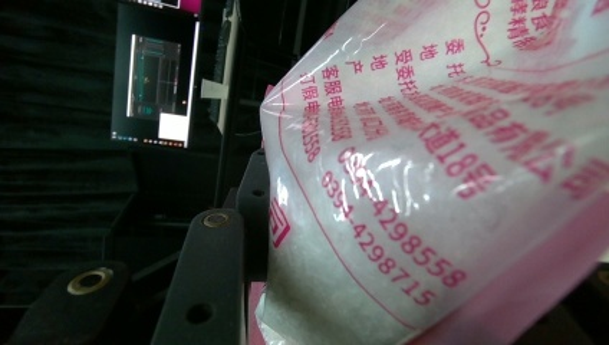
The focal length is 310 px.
the surface at 223,101 distance to camera ... 156 centimetres.
distance the surface at 23,55 to the surface at 56,200 ... 103 centimetres.
the surface at 104,104 z-depth ... 227 centimetres.
less depth (the surface at 391,224 vs the surface at 56,200) ... The surface at 391,224.
